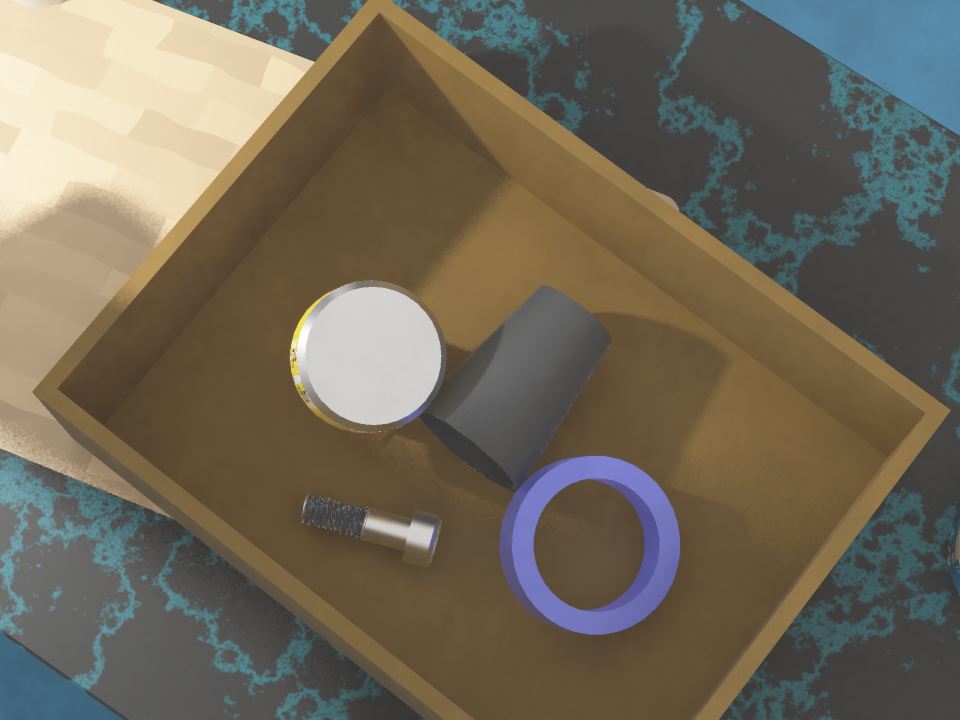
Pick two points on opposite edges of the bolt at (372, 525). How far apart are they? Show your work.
Actual size ~ 8.1 cm
Edges: (303, 507), (436, 542)
Size in the image = sqrt((436 - 303)**2 + (542 - 507)**2) = 138 px
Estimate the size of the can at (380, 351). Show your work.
Actual size ~ 8.7 cm
Edges: (299, 392), (437, 323)
Size in the image = sqrt((437 - 299)**2 + (392 - 323)**2) = 154 px
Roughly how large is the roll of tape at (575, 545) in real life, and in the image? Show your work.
Actual size ~ 10.4 cm
Edges: (500, 545), (679, 545)
Size in the image = 679 - 500 = 179 px
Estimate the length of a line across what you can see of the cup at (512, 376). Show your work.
Actual size ~ 6.4 cm
Edges: (475, 350), (566, 414)
Size in the image = sqrt((566 - 475)**2 + (414 - 350)**2) = 111 px
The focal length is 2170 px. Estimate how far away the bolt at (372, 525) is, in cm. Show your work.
Depth = focal length * actual size / size in the image = 2170 * 8.1 / 138 = 127.4 cm
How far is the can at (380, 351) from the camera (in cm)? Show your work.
Depth = focal length * actual size / size in the image = 2170 * 8.7 / 154 = 122.6 cm
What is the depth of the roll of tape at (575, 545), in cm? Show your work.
Depth = focal length * actual size / size in the image = 2170 * 10.4 / 179 = 126.1 cm
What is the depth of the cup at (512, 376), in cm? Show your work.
Depth = focal length * actual size / size in the image = 2170 * 6.4 / 111 = 125.1 cm
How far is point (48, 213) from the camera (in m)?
1.33
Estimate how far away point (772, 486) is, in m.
1.29
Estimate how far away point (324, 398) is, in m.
1.20
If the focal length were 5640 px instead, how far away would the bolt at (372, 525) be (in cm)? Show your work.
Depth = focal length * actual size / size in the image = 5640 * 8.1 / 138 = 331.0 cm
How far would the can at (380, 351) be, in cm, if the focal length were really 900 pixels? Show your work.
Depth = focal length * actual size / size in the image = 900 * 8.7 / 154 = 50.8 cm
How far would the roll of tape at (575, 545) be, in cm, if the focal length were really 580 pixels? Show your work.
Depth = focal length * actual size / size in the image = 580 * 10.4 / 179 = 33.7 cm
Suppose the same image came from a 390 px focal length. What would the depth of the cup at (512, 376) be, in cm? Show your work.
Depth = focal length * actual size / size in the image = 390 * 6.4 / 111 = 22.5 cm
